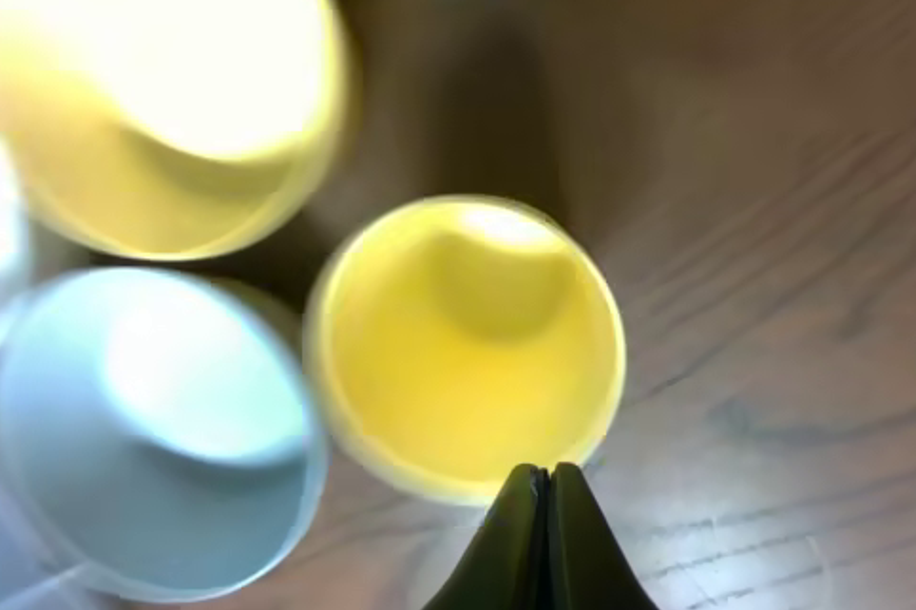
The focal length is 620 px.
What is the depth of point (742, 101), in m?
0.212
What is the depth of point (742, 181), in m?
0.217
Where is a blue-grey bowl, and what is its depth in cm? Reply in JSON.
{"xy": [137, 426], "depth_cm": 25.6}
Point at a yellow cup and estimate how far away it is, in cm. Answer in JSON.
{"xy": [460, 337], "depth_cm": 22.9}
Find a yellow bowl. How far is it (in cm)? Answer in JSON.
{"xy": [149, 101], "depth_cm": 23.0}
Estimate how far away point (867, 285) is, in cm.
22.0
